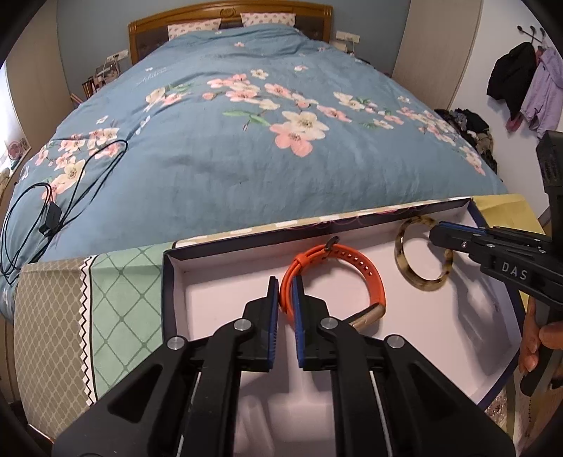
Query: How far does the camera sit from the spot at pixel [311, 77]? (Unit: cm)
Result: 68 centimeters.
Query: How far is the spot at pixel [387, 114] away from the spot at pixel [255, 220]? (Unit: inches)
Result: 22 inches.
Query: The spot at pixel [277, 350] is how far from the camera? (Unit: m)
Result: 0.12 meters.
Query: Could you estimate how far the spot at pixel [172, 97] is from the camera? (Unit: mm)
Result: 409 millimeters.
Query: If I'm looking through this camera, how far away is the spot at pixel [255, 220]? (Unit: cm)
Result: 30 centimeters.
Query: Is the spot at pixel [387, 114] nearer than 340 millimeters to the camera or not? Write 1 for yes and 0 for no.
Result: 0
